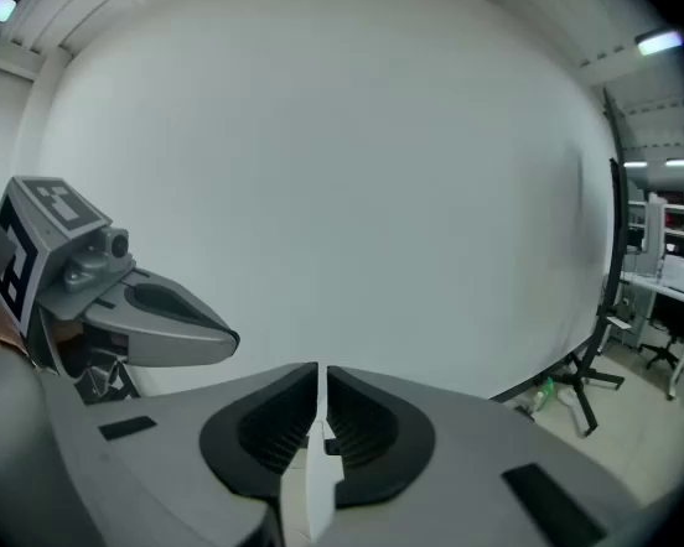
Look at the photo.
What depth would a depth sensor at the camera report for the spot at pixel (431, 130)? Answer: 47.2 centimetres
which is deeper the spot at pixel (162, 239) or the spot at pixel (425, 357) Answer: The spot at pixel (425, 357)
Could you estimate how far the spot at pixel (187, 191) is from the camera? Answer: 45.9 centimetres
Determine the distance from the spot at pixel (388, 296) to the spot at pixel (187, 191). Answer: 73.3 centimetres
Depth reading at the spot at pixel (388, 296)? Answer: 59.1 centimetres
